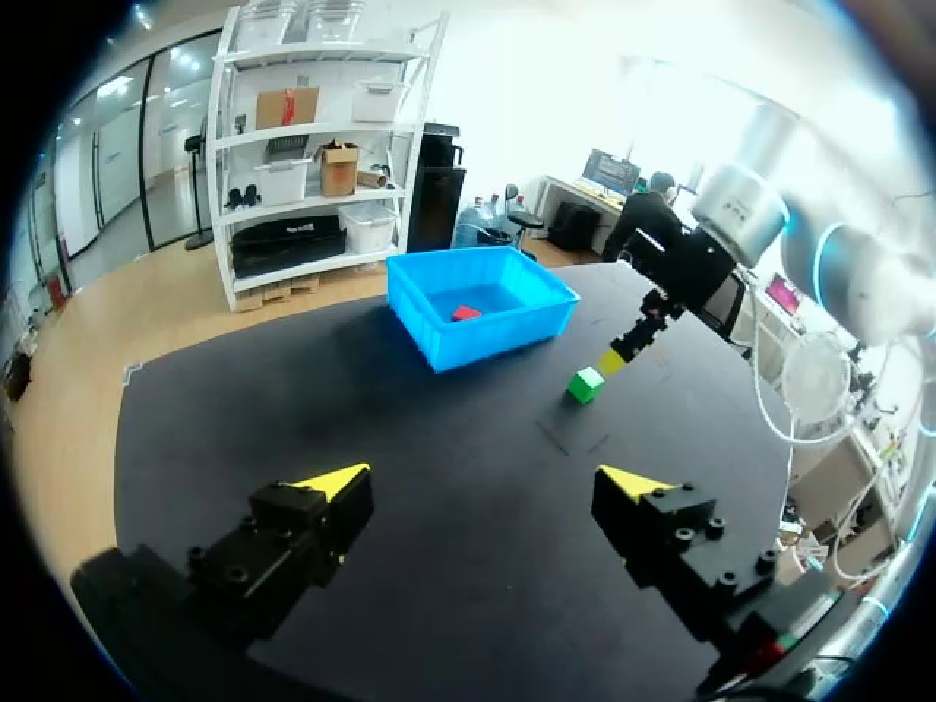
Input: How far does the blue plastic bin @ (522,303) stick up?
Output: 2.9in
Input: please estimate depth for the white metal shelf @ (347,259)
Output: 62.3in
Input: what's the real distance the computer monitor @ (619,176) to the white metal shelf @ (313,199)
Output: 95.7in
